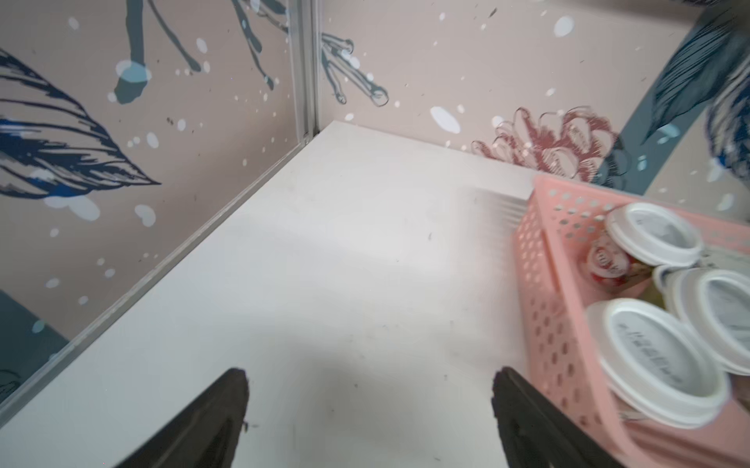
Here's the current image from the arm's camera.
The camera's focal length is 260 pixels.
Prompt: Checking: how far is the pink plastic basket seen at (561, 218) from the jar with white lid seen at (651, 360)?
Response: 180 millimetres

